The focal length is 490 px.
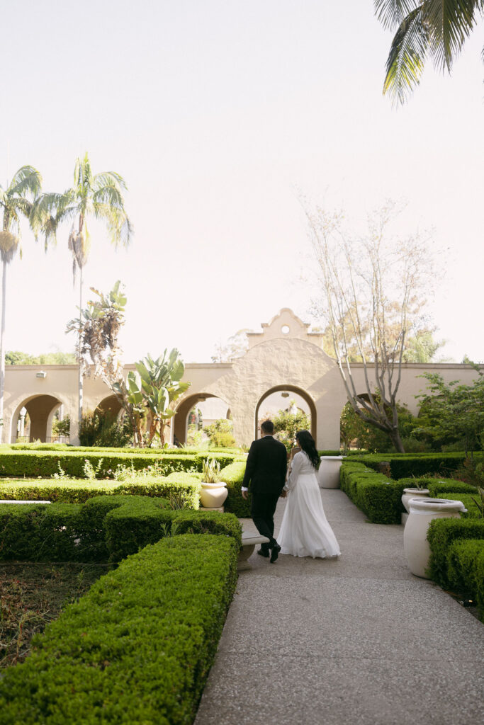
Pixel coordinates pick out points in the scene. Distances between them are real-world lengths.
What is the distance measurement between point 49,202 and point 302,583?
75.6 feet

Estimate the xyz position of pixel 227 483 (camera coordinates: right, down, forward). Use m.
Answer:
(-0.26, 2.21, 8.98)

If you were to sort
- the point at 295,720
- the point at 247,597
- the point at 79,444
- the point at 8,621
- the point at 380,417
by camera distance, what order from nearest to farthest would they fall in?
1. the point at 295,720
2. the point at 8,621
3. the point at 247,597
4. the point at 380,417
5. the point at 79,444

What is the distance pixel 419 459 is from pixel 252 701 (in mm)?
10632

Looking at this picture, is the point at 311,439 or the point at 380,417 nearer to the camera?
the point at 311,439

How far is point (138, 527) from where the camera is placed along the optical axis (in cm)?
543

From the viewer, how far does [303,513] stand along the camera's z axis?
19.7ft

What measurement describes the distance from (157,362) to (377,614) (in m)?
15.5

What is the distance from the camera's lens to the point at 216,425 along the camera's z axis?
2577cm

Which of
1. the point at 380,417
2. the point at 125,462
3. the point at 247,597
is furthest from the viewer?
the point at 380,417

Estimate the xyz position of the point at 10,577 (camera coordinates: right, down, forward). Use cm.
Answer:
(-239, 222, 507)

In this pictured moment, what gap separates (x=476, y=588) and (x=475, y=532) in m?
0.87

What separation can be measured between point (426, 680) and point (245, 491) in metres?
3.02

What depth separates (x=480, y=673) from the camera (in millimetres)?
3080

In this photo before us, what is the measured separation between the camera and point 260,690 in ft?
9.25

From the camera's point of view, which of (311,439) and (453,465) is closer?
(311,439)

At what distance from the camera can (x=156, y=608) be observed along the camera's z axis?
8.61 feet

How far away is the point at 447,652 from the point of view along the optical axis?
338 centimetres

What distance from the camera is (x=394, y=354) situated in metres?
16.1

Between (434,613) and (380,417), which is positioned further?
(380,417)

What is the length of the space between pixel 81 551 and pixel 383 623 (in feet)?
11.8

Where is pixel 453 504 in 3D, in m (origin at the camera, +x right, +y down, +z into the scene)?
(2.37, 1.59, 5.50)

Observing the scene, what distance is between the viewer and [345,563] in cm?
575
